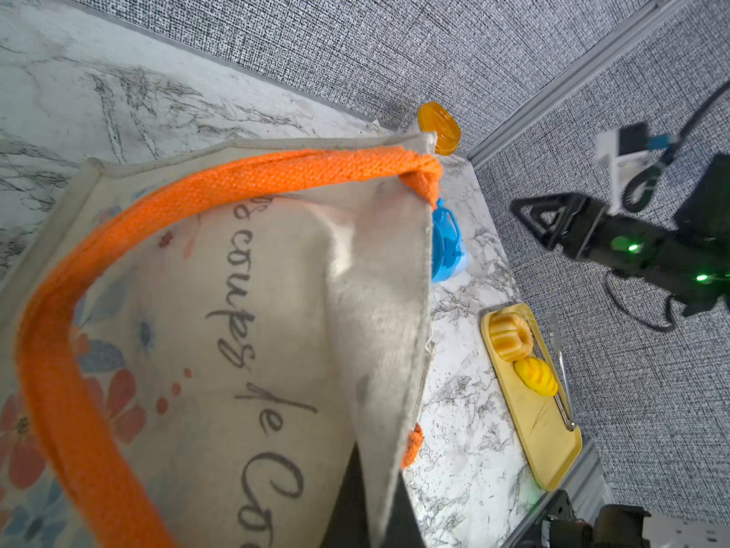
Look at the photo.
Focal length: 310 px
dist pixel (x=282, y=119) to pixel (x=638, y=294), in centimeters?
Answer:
Somewhere around 74.7 centimeters.
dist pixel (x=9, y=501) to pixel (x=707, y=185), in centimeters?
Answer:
Somewhere around 52.7 centimeters.
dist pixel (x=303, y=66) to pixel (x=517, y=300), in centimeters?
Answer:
Somewhere around 62.6 centimeters.
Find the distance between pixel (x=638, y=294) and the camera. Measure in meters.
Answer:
0.623 meters from the camera.
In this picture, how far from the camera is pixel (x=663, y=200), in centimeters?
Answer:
Estimated at 59.4 centimeters.
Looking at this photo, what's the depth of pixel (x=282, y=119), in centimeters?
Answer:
46.7 centimeters.
